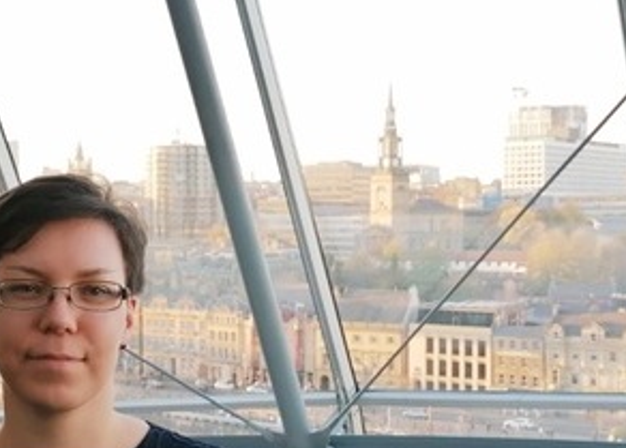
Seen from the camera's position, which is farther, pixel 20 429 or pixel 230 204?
pixel 230 204

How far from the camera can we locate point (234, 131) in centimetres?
629

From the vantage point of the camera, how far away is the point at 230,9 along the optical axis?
607 cm

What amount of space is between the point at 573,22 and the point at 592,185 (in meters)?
0.79

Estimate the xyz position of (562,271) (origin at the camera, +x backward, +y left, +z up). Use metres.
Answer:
(-6.11, -1.24, -0.24)

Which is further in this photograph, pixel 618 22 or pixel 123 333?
pixel 618 22

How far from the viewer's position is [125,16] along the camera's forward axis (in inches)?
255

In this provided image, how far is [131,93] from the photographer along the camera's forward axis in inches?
262

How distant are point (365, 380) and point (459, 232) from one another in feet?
3.77

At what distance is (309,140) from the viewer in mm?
6332

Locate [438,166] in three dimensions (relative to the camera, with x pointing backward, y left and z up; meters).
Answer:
(-6.15, -0.63, 0.29)

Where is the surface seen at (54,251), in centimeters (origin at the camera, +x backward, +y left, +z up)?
(-128, 28, -3)

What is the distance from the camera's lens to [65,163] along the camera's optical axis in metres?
6.85

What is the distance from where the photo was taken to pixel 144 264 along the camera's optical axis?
140 cm

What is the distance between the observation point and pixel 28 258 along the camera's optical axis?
1.28 m

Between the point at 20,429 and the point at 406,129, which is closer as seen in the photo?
the point at 20,429

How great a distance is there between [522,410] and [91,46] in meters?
3.12

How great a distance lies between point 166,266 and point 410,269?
1.42m

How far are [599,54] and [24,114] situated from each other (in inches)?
130

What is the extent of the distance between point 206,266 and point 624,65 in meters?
2.44

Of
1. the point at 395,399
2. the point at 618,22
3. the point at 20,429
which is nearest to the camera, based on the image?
the point at 20,429

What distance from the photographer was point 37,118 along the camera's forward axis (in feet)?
22.9

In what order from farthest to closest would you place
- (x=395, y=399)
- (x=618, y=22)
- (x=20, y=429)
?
1. (x=395, y=399)
2. (x=618, y=22)
3. (x=20, y=429)
